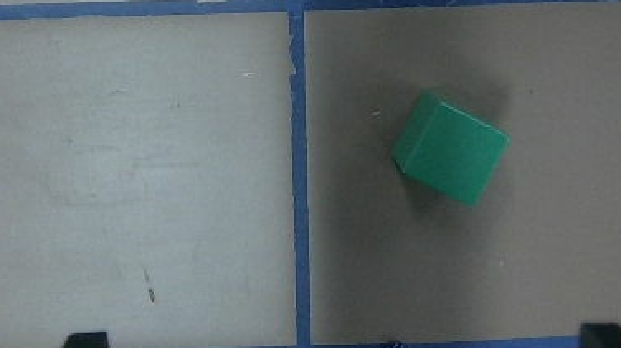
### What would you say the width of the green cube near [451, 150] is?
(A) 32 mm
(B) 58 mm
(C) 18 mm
(B)

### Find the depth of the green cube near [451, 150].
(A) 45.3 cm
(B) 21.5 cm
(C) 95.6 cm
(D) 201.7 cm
(A)

